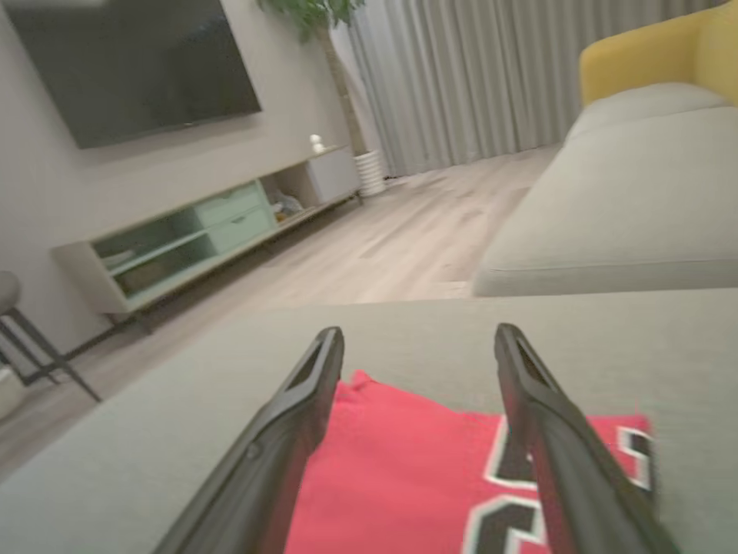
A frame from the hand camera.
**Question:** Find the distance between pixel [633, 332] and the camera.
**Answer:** about 27 cm

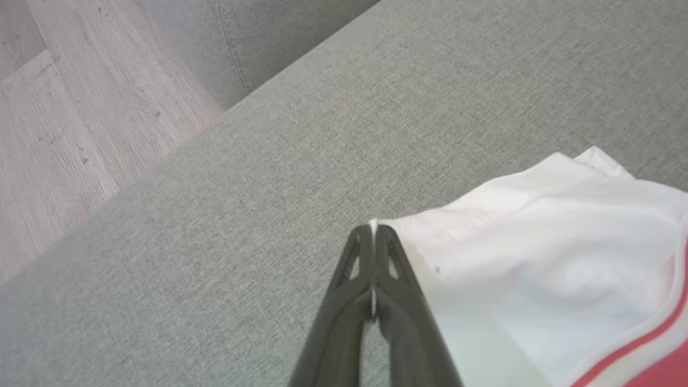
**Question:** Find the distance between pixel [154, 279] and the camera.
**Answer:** about 17 cm

